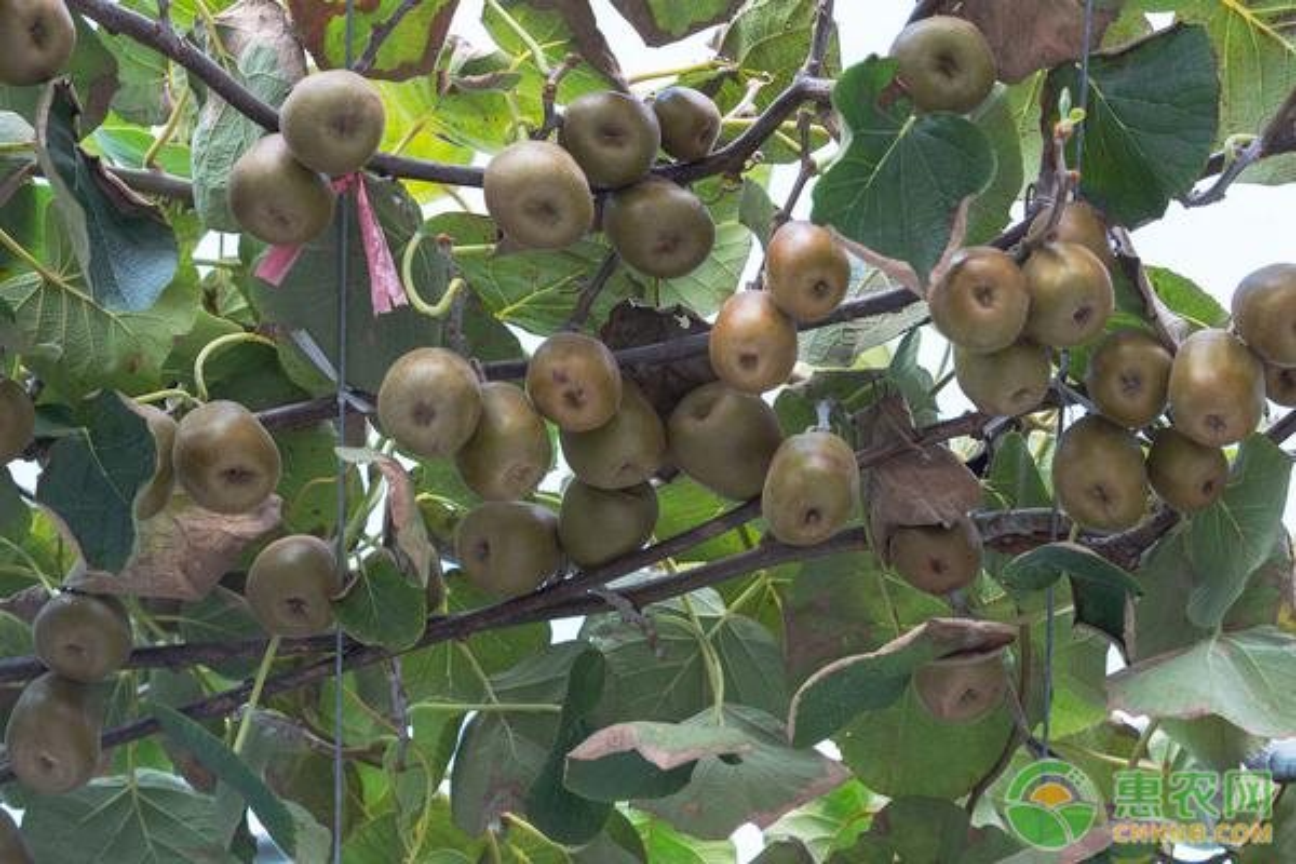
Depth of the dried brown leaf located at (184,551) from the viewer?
163.4 centimetres
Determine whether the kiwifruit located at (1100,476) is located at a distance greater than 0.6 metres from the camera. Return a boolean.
true
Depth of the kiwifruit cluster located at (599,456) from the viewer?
156.0 centimetres
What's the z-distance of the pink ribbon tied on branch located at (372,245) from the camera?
155.6 centimetres
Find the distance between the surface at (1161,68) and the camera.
153.1 centimetres
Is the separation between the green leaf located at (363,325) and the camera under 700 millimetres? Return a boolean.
false
